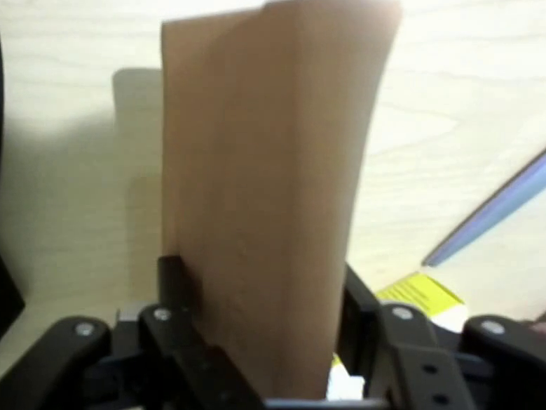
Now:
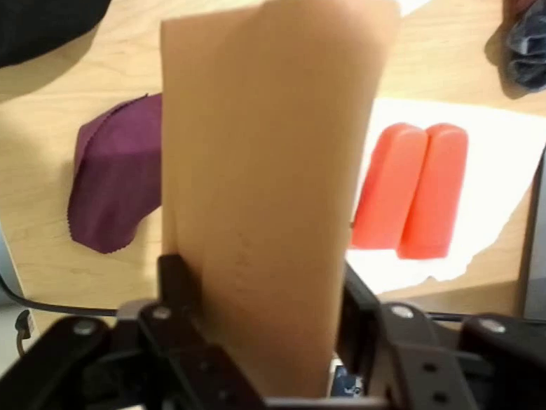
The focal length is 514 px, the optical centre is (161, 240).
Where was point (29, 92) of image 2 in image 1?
out of view
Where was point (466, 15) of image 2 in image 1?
hidden
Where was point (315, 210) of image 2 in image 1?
moved
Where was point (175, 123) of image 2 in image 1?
moved
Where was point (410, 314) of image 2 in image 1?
on the gripper
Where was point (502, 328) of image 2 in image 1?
on the gripper
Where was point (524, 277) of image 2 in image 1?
out of view
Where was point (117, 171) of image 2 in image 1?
out of view
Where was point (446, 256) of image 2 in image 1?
out of view
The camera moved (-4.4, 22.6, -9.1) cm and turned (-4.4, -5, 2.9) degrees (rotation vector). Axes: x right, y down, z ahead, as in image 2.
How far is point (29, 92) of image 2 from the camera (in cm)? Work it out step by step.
In image 1: out of view, so can't triangulate
Depth by eye ~ 37.4 cm
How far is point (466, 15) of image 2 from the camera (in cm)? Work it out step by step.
In image 1: hidden, so can't triangulate
Depth by eye ~ 37.8 cm
